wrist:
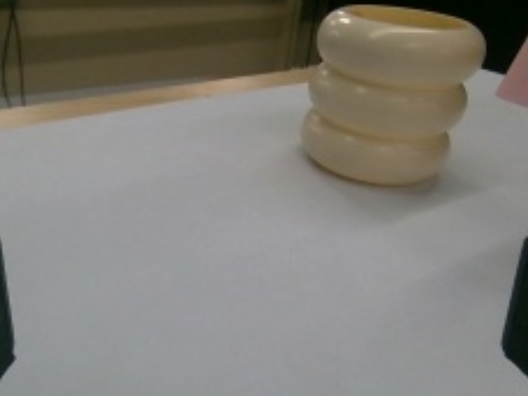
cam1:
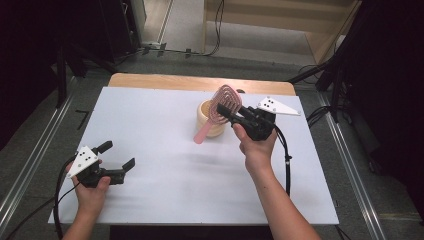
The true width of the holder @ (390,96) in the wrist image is 9.8 centimetres.
